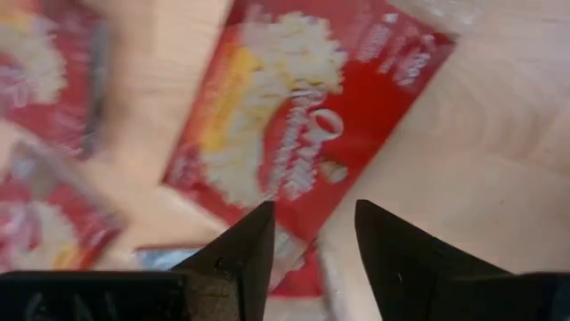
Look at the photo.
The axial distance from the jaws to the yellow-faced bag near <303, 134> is 5 cm.
